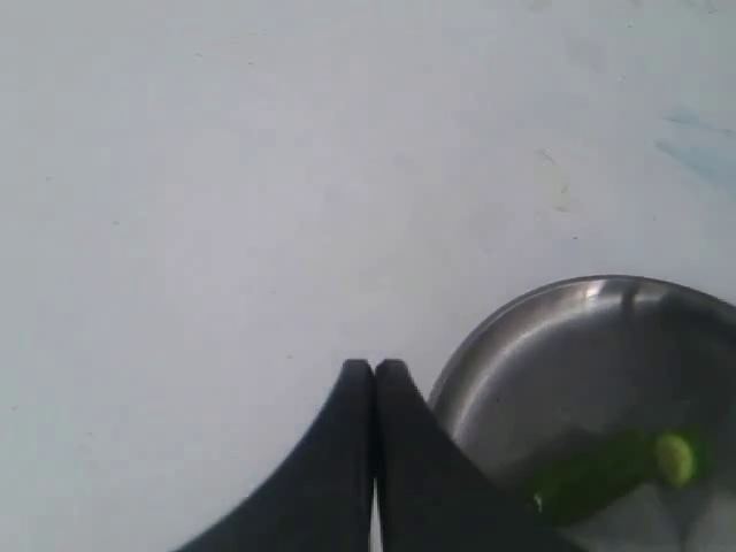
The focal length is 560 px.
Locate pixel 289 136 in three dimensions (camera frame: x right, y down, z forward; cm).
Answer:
(-4.6, -6.8, 33.6)

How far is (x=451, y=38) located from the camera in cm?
41.1

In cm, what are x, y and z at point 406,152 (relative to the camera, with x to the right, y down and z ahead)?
(2.5, -6.0, 34.7)

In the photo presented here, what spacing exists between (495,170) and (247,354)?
0.619 feet

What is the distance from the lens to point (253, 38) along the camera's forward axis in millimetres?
374

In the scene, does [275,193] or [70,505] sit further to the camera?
[275,193]

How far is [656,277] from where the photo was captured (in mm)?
332

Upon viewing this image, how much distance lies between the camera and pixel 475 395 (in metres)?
0.270

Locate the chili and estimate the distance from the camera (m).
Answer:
[610, 466], 0.261 m

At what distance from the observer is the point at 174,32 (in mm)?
363

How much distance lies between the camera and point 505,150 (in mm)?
362

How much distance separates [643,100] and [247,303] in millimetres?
321

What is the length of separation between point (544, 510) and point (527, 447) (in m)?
0.028

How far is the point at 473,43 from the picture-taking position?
0.412 m

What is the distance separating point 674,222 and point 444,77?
17.4cm

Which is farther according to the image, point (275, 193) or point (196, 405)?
point (275, 193)

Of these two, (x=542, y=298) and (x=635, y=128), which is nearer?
(x=542, y=298)

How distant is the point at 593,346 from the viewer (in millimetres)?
296
